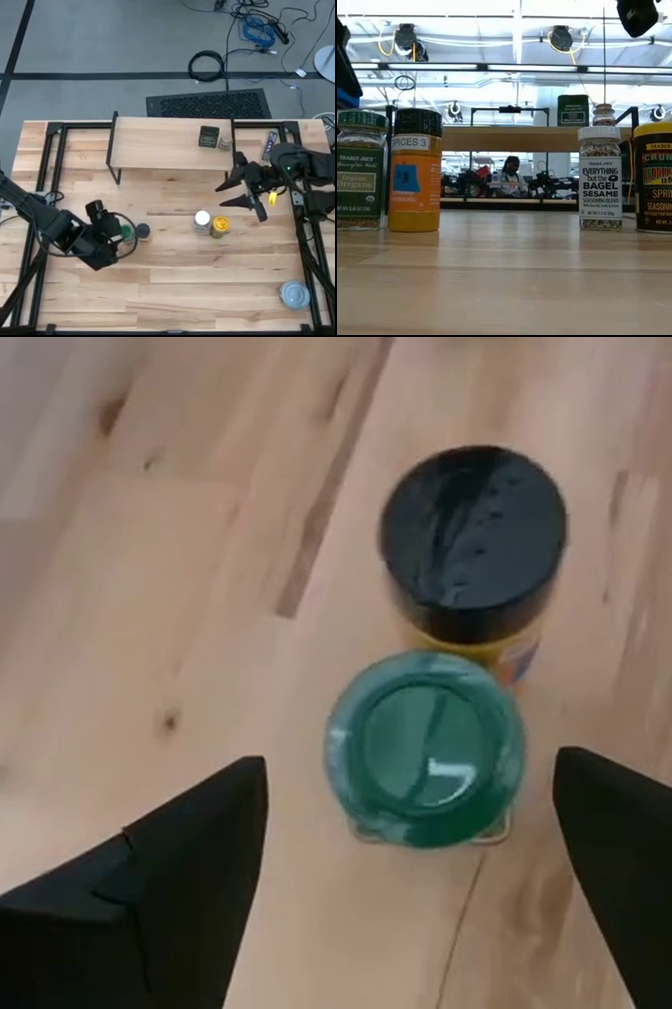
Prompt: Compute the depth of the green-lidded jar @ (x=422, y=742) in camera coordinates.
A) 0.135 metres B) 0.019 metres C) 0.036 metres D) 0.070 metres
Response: A

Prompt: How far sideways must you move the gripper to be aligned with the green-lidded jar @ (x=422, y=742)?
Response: right by 0.005 metres

